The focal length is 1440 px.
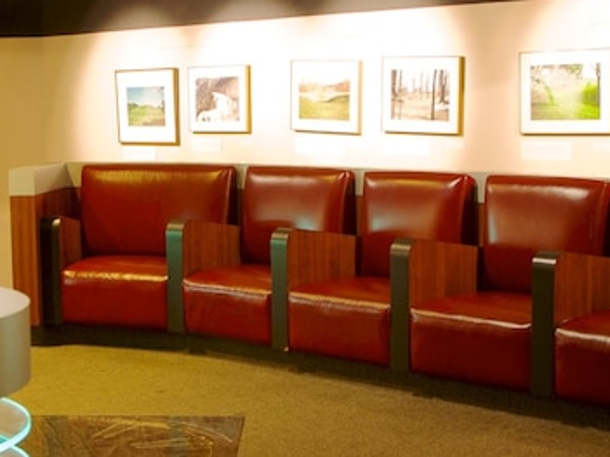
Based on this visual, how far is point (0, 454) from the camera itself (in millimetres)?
3106

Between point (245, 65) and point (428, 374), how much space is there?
375cm

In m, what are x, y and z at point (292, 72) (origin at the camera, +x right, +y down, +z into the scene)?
(-0.09, -1.11, 10.36)

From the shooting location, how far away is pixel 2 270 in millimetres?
12403

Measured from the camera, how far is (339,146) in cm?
1020

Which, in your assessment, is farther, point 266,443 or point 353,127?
point 353,127

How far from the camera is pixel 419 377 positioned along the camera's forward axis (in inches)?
312

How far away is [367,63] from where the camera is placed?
32.6 ft

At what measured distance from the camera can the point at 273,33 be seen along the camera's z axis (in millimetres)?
10488

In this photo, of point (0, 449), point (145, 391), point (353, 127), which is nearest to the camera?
point (0, 449)

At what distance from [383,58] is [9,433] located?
7.03 m

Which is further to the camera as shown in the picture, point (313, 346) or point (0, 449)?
point (313, 346)

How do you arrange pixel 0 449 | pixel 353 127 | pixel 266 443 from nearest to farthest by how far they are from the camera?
1. pixel 0 449
2. pixel 266 443
3. pixel 353 127

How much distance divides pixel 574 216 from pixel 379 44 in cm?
260

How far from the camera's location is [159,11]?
36.7 ft

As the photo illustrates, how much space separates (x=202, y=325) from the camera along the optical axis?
895 cm

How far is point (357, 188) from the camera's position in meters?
9.12

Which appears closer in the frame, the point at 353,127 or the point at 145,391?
the point at 145,391

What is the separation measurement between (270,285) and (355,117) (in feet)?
6.01

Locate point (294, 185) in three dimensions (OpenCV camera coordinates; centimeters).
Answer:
(-7, -27, 920)

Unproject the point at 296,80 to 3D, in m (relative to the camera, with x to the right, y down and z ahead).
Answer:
(-0.06, -1.05, 10.35)

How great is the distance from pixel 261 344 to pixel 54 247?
174 cm

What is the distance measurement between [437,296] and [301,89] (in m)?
2.91
